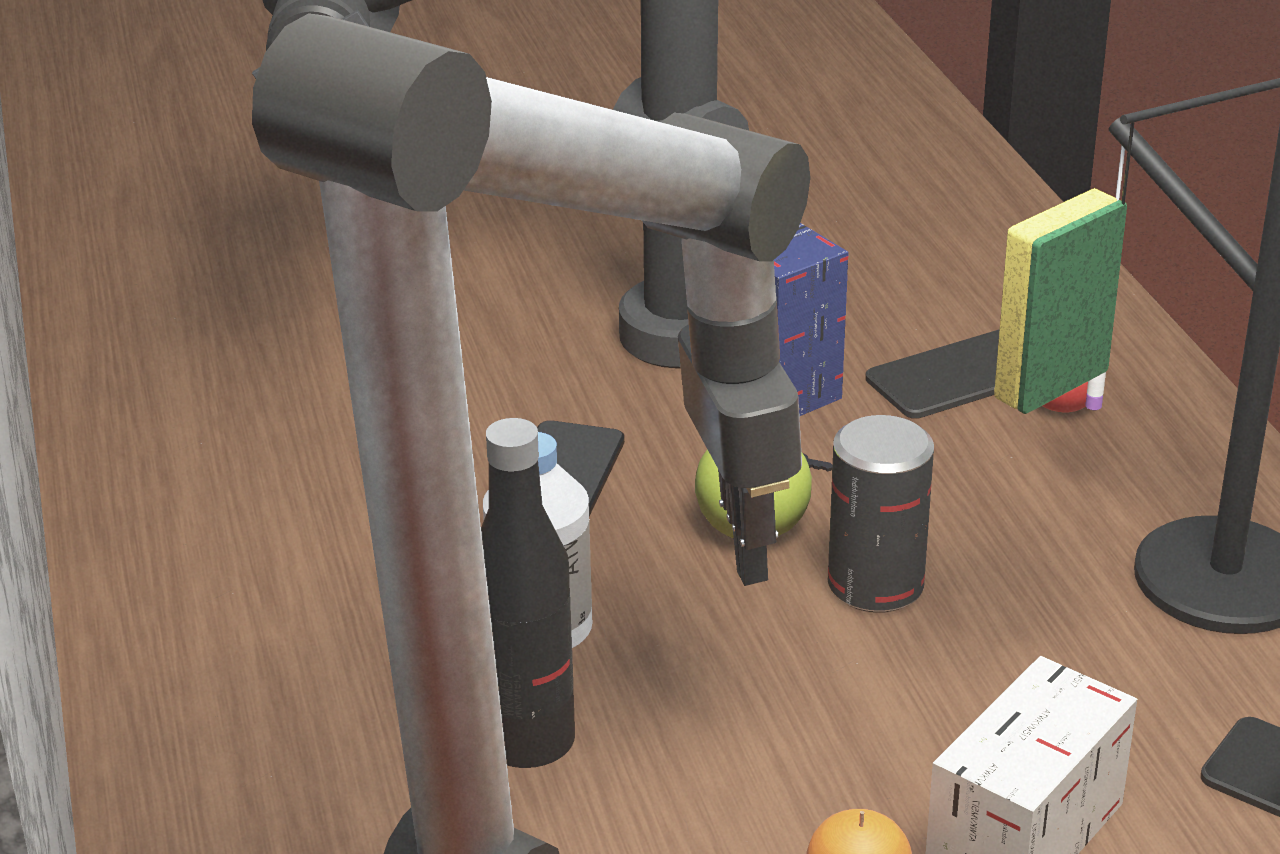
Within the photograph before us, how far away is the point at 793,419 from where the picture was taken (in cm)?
124.5

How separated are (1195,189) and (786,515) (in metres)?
2.448

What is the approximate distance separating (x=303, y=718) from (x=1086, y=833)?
495 millimetres

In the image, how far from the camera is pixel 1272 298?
1417mm

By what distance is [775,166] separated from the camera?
3.863 ft

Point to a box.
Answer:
[1034,768]

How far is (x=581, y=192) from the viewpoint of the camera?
1.035 meters

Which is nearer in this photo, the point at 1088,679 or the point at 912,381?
the point at 1088,679

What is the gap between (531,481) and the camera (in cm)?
130.9

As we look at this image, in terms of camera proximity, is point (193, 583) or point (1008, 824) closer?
point (1008, 824)

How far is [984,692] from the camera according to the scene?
145.9 centimetres

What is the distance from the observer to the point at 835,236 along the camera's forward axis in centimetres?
197.0

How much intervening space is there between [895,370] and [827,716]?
409 mm

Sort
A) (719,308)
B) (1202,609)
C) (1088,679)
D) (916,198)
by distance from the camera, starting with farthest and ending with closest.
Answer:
(916,198)
(1202,609)
(1088,679)
(719,308)

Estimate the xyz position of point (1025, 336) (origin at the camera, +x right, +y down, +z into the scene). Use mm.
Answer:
(219, -51, 1283)

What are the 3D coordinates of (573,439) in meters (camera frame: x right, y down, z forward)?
(-0.050, 0.009, 1.695)

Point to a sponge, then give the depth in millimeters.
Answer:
(1059, 299), 1282 millimeters

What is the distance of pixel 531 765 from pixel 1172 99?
3007 millimetres

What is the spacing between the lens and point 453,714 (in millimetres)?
1069
